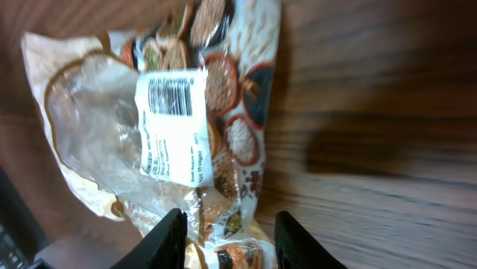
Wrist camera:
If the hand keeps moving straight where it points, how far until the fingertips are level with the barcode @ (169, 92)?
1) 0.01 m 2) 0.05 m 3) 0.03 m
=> 3)
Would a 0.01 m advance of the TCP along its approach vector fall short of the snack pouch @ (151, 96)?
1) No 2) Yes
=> 2)
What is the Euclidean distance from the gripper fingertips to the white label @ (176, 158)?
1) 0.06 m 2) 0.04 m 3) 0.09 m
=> 2)
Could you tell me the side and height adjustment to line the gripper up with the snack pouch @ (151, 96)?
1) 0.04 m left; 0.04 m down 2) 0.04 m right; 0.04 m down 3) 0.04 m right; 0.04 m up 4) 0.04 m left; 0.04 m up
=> 4)
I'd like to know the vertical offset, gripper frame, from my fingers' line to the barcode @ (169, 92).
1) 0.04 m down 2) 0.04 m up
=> 2)
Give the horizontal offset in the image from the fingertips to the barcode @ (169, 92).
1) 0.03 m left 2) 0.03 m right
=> 1)
